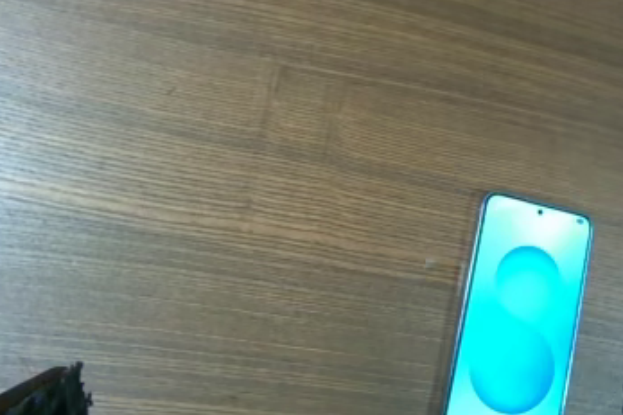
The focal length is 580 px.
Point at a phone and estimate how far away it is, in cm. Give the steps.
Location: (525, 279)
Edge pixels: (460, 320), (573, 340)
Apparent size = sqrt((573 - 460)**2 + (340 - 320)**2) = 115 px
Real size ~ 6.9 cm
Distance = focal length * real size / apparent size = 580 * 6.9 / 115 = 34.8 cm
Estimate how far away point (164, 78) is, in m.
0.31
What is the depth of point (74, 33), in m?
0.30
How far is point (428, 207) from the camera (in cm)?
33.4
